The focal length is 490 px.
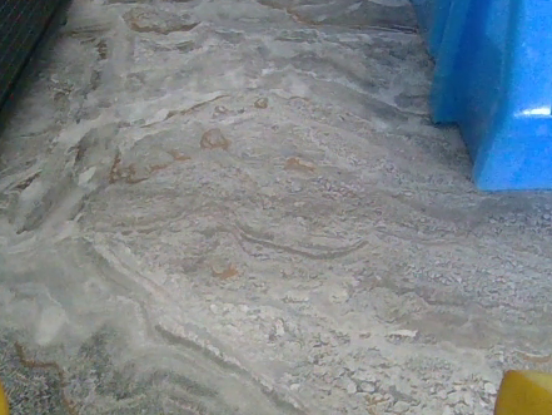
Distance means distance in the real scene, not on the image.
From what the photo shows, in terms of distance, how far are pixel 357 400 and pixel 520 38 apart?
4.58 inches

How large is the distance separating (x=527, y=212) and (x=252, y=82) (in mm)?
145

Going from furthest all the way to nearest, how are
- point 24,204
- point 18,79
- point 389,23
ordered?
point 389,23, point 18,79, point 24,204

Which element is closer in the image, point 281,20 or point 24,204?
point 24,204

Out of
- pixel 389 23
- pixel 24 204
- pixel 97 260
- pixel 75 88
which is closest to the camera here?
pixel 97 260

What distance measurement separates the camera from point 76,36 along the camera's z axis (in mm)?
301

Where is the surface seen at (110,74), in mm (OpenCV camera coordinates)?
(-93, -75, 272)

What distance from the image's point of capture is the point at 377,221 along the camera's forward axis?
0.197 metres

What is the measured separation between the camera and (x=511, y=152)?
163 millimetres

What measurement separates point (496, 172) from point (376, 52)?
0.127m

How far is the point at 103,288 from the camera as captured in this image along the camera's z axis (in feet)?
0.594

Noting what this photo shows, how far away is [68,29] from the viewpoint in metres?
0.307

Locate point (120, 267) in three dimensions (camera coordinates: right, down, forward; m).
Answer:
(-0.061, 0.023, 0.187)

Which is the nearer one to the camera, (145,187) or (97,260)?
(97,260)

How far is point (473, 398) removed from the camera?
152 millimetres

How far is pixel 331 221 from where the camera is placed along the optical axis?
19.8 cm

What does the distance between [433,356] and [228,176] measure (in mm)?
110

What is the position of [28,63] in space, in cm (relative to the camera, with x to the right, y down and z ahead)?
(-12.9, -7.5, 24.7)

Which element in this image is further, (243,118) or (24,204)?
(243,118)

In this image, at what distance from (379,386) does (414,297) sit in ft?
0.116

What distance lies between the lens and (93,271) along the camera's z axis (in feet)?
0.612

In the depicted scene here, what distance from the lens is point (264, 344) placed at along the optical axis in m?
0.165

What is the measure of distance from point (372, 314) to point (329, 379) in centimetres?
2.8
